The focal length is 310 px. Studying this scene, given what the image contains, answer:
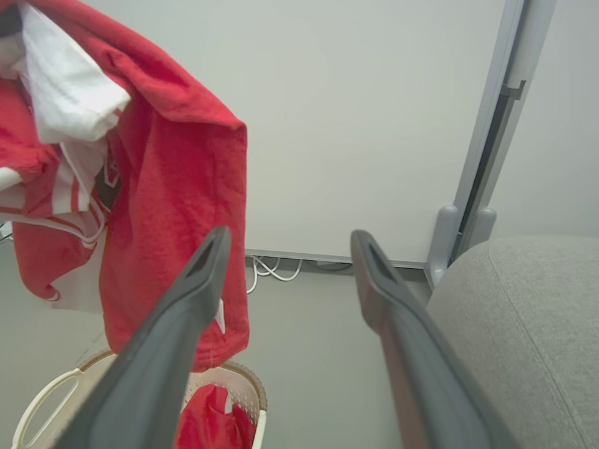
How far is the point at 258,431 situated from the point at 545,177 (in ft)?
2.288

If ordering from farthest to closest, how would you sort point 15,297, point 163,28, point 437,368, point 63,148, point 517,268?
point 15,297
point 163,28
point 517,268
point 63,148
point 437,368

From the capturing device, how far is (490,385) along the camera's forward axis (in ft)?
0.906

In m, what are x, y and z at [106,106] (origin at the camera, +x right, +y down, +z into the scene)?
(-0.076, -0.046, 0.115)

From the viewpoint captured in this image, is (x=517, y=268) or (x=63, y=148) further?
(x=517, y=268)

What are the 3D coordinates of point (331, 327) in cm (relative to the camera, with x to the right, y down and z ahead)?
(7.0, 23.4, 69.5)

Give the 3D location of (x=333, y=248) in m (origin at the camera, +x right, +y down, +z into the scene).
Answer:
(0.084, 0.061, 0.774)

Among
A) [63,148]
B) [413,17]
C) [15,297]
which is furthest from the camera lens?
[15,297]

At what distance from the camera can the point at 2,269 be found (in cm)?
85.4

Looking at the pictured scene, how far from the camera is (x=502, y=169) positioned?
2.032 feet

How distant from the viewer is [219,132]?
5.61 inches

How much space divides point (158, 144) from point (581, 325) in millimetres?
354

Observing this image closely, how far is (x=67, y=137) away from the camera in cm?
11.9

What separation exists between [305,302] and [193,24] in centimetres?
64.2

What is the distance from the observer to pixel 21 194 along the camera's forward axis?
0.428ft

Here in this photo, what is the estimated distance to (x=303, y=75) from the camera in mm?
576

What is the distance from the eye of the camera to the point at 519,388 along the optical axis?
0.249 metres

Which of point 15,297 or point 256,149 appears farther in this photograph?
point 15,297

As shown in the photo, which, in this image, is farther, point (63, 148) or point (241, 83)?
point (241, 83)

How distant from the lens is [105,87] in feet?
0.384

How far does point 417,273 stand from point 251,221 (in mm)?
475

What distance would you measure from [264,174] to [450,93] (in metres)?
0.405

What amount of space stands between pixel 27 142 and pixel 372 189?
0.619m
